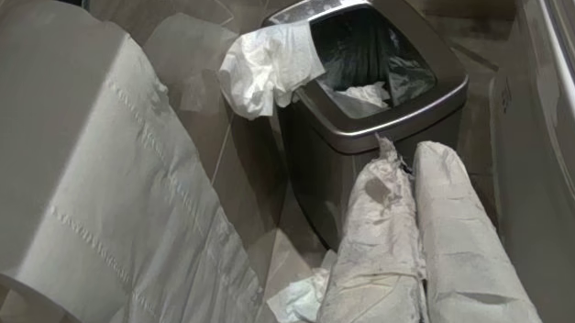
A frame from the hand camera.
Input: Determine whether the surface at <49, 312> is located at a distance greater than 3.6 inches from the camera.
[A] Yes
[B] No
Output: [A]
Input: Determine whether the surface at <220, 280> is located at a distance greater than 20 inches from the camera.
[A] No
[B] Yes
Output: [A]
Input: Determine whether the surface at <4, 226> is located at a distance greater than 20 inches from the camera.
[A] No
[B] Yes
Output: [A]
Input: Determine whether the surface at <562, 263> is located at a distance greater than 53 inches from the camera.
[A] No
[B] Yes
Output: [A]
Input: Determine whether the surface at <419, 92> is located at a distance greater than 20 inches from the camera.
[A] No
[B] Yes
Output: [B]
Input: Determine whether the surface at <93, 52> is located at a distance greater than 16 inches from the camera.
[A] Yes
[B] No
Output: [B]
